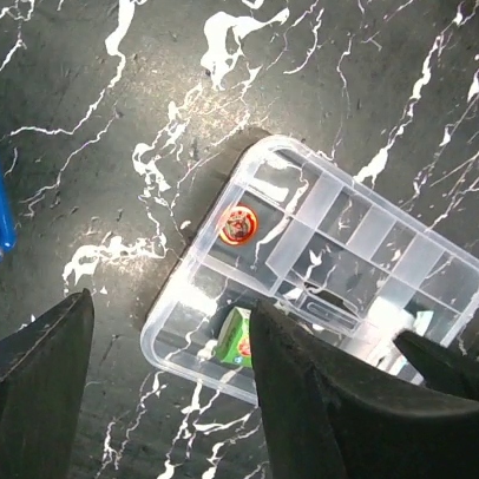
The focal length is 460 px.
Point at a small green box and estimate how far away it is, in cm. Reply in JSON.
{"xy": [234, 343], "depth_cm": 29.1}
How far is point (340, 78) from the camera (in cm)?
27.3
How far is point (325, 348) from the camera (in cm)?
9.8
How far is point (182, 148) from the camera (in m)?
0.268
